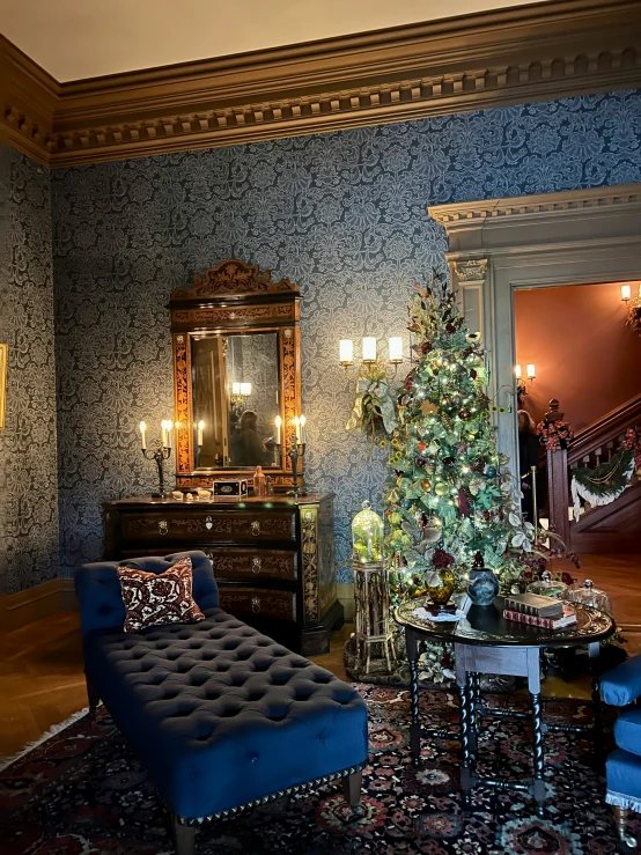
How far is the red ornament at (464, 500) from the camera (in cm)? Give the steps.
Endpoints: (462, 487), (464, 517)
True size ≈ 19.4 cm
Size in pixels = √((464 − 462)² + (517 − 487)²) = 30 px
Focal length ≈ 720 px
Depth = focal length × true size / size in pixels = 720 × 19.4 / 30 = 465.6 cm
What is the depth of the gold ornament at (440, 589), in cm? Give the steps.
Endpoints: (440, 569), (440, 605)
True size ≈ 18.8 cm
Size in pixels = 605 − 569 = 36 px
Depth = focal length × true size / size in pixels = 720 × 18.8 / 36 = 376.0 cm
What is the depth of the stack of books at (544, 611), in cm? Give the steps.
Endpoints: (505, 604), (577, 619)
True size ≈ 34.3 cm
Size in pixels = √((577 − 505)² + (619 − 604)²) = 74 px
Depth = focal length × true size / size in pixels = 720 × 34.3 / 74 = 333.7 cm
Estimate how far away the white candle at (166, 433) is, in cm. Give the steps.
Endpoints: (166, 419), (166, 448)
True size ≈ 25.8 cm
Size in pixels = 448 − 419 = 29 px
Depth = focal length × true size / size in pixels = 720 × 25.8 / 29 = 640.6 cm
